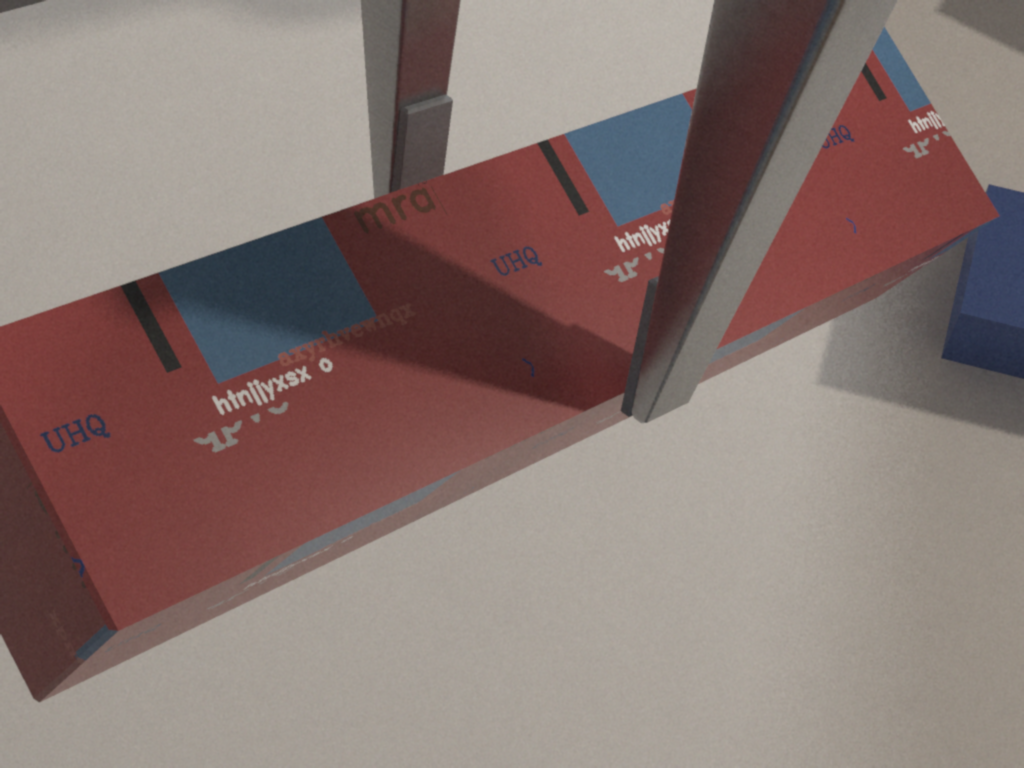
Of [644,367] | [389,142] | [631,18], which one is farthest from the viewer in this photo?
[631,18]

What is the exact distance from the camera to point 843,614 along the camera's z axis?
54.8 cm

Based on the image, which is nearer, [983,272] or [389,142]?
[389,142]

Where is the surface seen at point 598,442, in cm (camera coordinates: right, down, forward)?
(2.7, 1.8, 57.4)

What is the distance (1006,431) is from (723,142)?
0.340 m

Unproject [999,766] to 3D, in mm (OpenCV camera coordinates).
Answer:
(139, 109, 527)

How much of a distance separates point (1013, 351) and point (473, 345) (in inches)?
12.75

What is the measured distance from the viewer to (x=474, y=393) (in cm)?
28.2

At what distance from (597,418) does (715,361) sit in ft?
0.095

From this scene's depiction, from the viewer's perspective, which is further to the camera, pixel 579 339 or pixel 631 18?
pixel 631 18

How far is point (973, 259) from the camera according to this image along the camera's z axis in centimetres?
56.4

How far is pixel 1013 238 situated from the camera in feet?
1.861

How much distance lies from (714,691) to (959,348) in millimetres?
134

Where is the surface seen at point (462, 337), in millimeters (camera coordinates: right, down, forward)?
(-8, -7, 285)

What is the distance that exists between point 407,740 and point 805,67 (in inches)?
13.06

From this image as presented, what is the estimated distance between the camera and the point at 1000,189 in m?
0.575

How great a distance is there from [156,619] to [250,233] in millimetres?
369

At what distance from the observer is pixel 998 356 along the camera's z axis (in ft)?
1.879

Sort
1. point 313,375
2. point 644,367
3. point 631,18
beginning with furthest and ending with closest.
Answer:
point 631,18, point 644,367, point 313,375

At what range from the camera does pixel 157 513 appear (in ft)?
0.818

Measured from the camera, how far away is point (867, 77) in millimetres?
355

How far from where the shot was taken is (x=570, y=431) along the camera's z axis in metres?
0.310

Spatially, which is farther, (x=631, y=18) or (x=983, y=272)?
(x=631, y=18)
